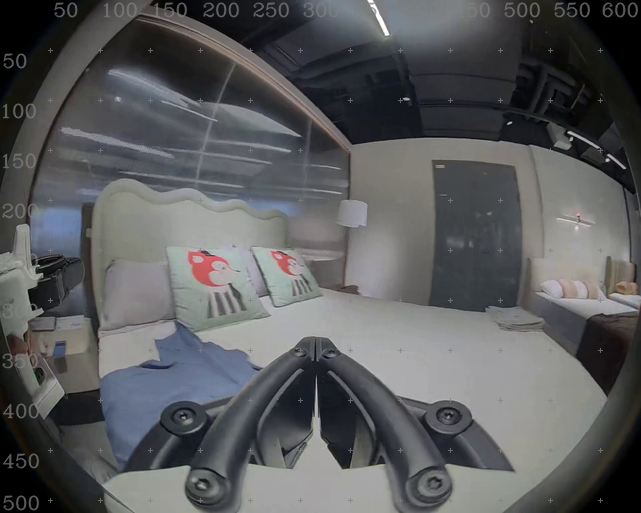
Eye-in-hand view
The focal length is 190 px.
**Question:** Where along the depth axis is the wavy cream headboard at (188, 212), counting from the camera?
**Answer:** 95 cm

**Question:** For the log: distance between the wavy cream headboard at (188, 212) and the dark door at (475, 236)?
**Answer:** 319 cm

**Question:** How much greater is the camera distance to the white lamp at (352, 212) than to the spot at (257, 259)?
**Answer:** 111 cm

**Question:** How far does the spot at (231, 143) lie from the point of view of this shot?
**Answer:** 120 cm

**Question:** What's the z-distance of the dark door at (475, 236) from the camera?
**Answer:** 207 cm

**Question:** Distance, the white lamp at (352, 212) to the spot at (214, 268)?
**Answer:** 180 cm

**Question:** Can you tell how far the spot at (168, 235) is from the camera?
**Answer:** 85 cm

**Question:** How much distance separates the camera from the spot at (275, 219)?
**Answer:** 161 cm

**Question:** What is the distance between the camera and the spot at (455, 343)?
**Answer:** 57 cm

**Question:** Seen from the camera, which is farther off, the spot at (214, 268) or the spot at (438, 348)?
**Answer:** the spot at (214, 268)

